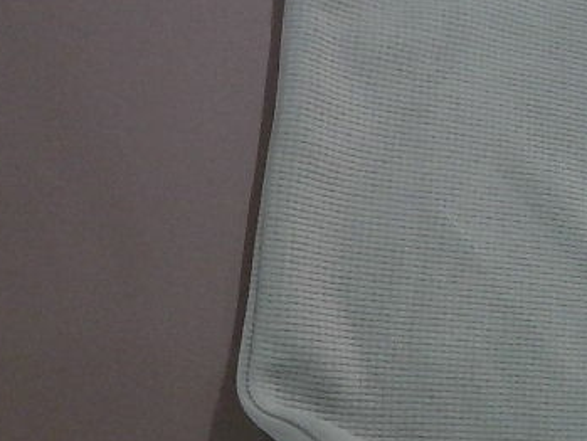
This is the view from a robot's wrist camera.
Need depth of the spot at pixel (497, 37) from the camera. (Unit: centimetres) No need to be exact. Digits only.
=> 25
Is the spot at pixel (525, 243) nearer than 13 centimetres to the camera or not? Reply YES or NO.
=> NO.
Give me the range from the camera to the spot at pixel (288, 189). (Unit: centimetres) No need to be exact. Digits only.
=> 23
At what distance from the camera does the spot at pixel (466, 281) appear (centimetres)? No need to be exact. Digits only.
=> 24
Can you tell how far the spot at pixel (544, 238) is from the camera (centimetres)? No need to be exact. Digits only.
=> 24
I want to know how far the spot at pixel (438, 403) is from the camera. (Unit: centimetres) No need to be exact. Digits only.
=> 23
